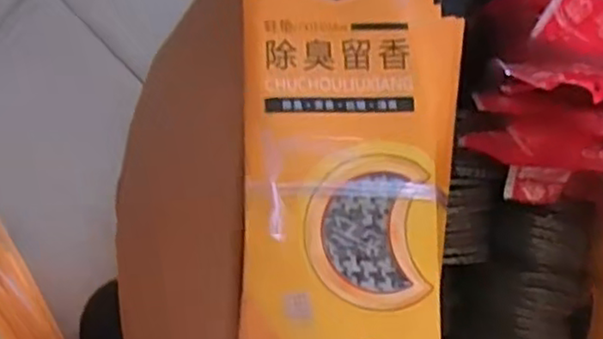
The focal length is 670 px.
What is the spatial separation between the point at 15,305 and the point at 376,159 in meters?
0.39

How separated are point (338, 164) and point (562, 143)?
0.471 ft

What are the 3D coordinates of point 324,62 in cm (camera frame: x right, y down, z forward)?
(1.2, -5.8, 37.9)

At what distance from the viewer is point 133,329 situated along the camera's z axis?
508mm

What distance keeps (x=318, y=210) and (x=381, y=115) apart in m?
0.06

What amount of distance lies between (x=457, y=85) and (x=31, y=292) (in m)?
0.46

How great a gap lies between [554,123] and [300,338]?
0.20m

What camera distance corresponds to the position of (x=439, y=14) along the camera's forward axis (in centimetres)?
39.6

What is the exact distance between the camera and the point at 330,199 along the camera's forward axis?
0.37 metres

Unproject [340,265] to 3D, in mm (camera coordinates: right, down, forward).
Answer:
(21, 52, 361)

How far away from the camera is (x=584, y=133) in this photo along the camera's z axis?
0.41 m

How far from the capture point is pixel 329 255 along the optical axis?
0.36 m

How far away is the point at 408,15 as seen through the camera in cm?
38.4

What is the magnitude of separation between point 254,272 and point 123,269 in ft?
0.62

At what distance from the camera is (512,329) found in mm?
456

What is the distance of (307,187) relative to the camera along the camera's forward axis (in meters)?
0.36

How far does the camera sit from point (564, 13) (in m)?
0.38

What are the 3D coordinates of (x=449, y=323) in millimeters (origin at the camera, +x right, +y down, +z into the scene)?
(108, 114, 487)
